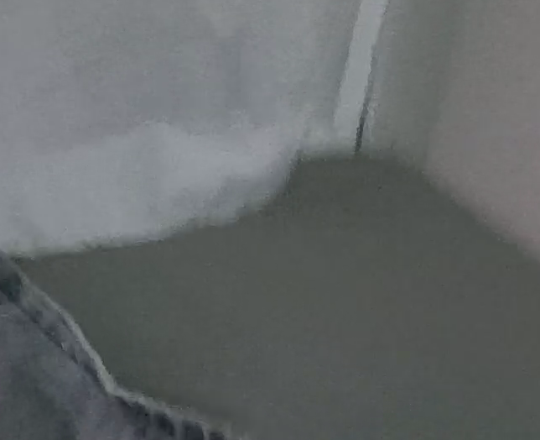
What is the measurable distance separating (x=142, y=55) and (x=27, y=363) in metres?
0.15

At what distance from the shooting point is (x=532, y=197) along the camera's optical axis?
394mm

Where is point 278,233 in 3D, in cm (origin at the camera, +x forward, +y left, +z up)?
(37.5, -0.5, -0.8)

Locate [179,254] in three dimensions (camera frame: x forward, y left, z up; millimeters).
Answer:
(347, 51, -18)

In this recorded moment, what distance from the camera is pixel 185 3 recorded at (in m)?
0.28

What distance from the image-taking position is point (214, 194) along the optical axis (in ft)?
1.18

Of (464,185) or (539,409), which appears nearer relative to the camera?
(539,409)

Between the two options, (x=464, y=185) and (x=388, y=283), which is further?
(x=464, y=185)

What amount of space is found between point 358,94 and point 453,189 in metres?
0.10

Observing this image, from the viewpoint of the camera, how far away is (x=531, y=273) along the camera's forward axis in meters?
0.38

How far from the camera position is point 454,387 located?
28.4 cm

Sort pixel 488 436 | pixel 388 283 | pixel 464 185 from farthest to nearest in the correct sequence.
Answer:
pixel 464 185 → pixel 388 283 → pixel 488 436

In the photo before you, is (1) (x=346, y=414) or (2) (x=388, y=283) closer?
(1) (x=346, y=414)

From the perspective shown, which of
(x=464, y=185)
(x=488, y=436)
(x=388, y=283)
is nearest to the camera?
(x=488, y=436)

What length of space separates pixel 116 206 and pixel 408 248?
17.6 centimetres

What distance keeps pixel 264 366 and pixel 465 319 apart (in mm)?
120

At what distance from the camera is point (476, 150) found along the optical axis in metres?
0.42

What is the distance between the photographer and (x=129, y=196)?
0.33 meters

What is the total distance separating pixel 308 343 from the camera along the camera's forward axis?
0.30 metres

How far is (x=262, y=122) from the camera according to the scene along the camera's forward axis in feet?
1.17

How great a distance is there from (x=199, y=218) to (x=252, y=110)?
0.07 meters

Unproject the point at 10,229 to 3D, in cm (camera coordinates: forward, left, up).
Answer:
(29.9, 13.1, 0.0)

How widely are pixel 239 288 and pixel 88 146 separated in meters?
0.11
